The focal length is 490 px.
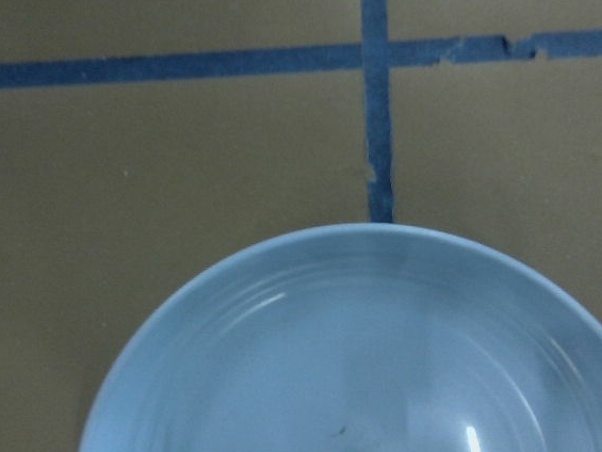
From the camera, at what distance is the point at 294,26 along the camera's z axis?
0.186 meters

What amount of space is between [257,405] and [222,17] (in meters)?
0.146

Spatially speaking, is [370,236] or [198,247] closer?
[370,236]

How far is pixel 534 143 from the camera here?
0.595 ft

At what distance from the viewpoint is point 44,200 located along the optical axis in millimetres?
190

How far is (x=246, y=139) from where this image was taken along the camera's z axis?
0.186 m

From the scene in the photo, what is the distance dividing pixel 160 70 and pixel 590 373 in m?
0.186

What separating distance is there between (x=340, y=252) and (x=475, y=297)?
0.166ft

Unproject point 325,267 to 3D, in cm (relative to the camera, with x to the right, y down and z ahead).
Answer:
(0.9, 1.4, 17.2)

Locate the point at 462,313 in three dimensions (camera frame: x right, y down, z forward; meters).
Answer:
(0.058, 0.032, 0.177)

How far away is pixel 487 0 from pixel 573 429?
0.515 ft

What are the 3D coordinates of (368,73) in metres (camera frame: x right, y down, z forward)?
(0.025, -0.057, 0.184)

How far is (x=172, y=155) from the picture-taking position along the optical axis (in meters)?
0.188

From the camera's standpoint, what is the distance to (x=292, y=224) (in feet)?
0.608

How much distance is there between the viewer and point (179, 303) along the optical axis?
0.532 ft

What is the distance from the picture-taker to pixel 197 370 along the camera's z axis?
6.96 inches

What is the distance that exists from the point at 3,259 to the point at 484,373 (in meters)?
0.186

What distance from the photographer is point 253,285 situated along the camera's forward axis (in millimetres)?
170

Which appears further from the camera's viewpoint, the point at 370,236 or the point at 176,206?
the point at 176,206

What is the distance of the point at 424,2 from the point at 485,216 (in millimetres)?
83
